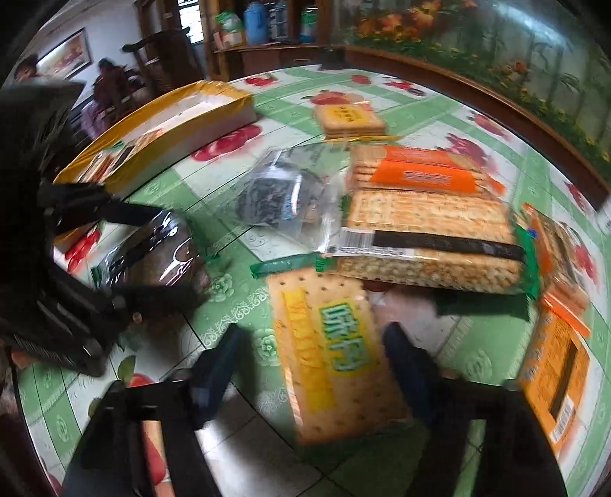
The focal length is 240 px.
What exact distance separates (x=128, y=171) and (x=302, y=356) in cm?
23.9

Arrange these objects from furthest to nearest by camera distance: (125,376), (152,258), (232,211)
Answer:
(232,211), (152,258), (125,376)

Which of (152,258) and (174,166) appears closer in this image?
(152,258)

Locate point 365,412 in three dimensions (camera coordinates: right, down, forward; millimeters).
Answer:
(25, 68, 81)

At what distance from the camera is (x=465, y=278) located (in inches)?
3.47

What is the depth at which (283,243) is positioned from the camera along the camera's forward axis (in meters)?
0.155

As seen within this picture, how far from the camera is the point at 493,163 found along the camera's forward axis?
0.721 ft

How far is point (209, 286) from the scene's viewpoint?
0.139 m

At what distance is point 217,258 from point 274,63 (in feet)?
5.024

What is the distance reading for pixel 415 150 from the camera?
0.172 m

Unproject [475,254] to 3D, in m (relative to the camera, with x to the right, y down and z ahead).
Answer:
(0.073, 0.002, 0.084)

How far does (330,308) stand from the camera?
0.363 ft

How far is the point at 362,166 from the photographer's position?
158 millimetres

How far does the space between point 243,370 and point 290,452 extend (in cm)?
4.9

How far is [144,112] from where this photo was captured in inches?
11.19

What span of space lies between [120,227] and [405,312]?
0.799 ft

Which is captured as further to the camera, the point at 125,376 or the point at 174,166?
the point at 174,166

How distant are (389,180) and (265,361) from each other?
137 mm

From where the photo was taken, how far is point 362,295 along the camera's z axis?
11.3cm

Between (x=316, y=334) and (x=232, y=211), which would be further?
(x=232, y=211)

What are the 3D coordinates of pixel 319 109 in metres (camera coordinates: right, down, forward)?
(0.015, -0.161, 0.246)

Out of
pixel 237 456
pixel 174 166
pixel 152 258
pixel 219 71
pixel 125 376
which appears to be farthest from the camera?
pixel 219 71

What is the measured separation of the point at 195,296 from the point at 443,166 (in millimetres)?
186
